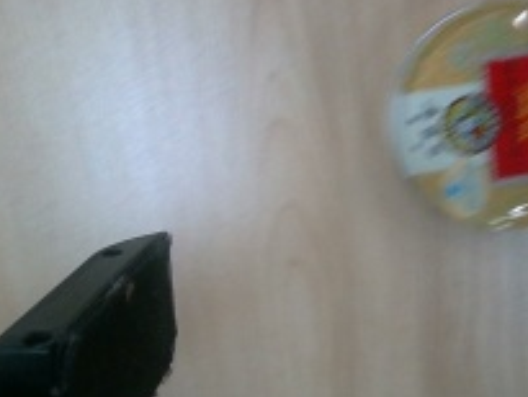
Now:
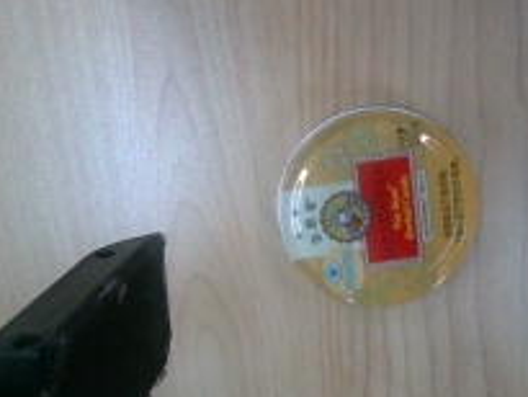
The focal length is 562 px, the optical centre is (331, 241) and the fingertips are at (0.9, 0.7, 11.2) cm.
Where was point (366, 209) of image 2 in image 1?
[494, 114]
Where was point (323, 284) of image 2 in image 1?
[439, 205]
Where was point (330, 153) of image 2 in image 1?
[454, 51]
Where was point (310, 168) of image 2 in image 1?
[430, 69]
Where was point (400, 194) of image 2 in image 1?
out of view
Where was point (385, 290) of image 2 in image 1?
[509, 210]
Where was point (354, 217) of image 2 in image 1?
[478, 126]
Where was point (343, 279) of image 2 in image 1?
[464, 198]
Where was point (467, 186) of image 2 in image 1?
out of view
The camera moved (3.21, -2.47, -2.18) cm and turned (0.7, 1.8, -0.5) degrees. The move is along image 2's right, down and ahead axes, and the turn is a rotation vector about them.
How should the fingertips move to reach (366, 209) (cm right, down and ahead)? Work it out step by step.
Same point in image 1: (494, 114)
Lens distortion: small
Without the rotation = (494, 114) rotated by (-0.7, -1.8, 0.5) degrees = (476, 124)
Parallax in x = 476 - 366 = 110 px
Pixels from centre = 476 - 331 = 145 px
Depth = (focal length × move right - pixels from centre × move ahead) / parallax = (562 × 3.21 - 145 × (-2.18)) / 110 = (1804.02 - (-316.1)) / 110 = 2120.12 / 110 = 19.3 cm
Right of the camera = (x - centre x) × depth / focal length = (366 - 331) × 19.3 / 562 = 1.2 cm
Down from the camera = (y - centre y) × depth / focal length = (209 - 241) × 19.3 / 562 = -1.1 cm
Offset = (right, down, depth) - fingertips = (1.2, -1.1, 19.3) - (0.9, 0.7, 11.2) = (0.3, -1.8, 8.1) cm
Between the fingers? no
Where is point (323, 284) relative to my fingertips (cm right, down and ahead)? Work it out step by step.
Same point in image 1: (439, 205)
Lens distortion: small
Without the rotation = (439, 205) rotated by (-0.7, -1.8, 0.5) degrees = (421, 213)
Parallax in x = 421 - 323 = 98 px
Pixels from centre = 421 - 331 = 90 px
Depth = (focal length × move right - pixels from centre × move ahead) / parallax = (562 × 3.21 - 90 × (-2.18)) / 98 = (1804.02 - (-196.2)) / 98 = 2000.22 / 98 = 20.4 cm
Right of the camera = (x - centre x) × depth / focal length = (323 - 331) × 20.4 / 562 = -0.3 cm
Down from the camera = (y - centre y) × depth / focal length = (284 - 241) × 20.4 / 562 = 1.6 cm
Offset = (right, down, depth) - fingertips = (-0.3, 1.6, 20.4) - (0.9, 0.7, 11.2) = (-1.2, 0.9, 9.2) cm
Between the fingers? no
